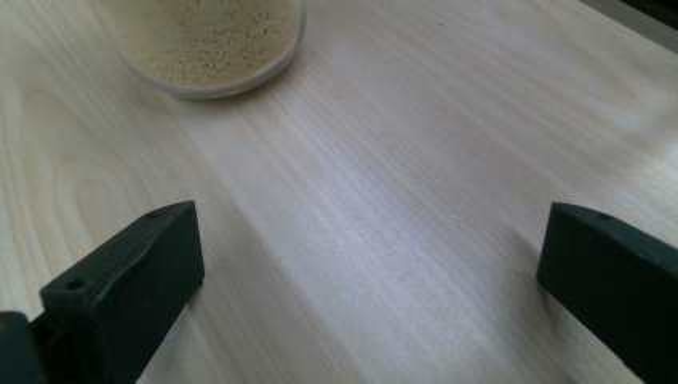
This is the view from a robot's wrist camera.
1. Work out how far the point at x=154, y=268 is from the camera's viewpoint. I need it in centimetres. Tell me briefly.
Looks like 7.2 cm.
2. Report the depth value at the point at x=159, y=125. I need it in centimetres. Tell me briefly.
Depth: 16.0 cm.
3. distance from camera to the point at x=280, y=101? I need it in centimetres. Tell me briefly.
Approximately 16.4 cm.
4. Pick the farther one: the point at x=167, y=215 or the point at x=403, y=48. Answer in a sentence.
That's the point at x=403, y=48.
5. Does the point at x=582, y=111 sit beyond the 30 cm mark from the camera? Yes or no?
no
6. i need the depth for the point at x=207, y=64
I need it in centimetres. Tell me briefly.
Depth: 14.6 cm.
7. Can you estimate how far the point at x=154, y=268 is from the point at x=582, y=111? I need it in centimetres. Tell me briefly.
approx 18.2 cm
